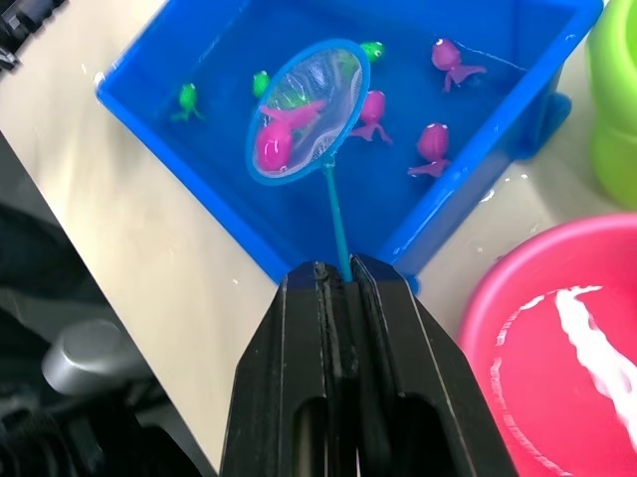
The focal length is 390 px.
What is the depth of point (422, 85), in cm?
25.1
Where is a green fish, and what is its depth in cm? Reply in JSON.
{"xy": [189, 96], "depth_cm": 35.1}
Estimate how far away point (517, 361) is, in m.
0.193
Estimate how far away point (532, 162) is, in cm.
23.1
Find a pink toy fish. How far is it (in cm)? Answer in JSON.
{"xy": [445, 55], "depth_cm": 23.9}
